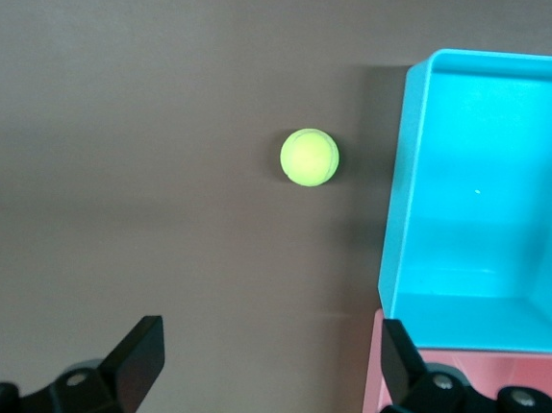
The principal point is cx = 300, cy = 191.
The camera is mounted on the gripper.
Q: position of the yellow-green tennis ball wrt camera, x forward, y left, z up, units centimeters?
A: (39.5, -1.0, 4.2)
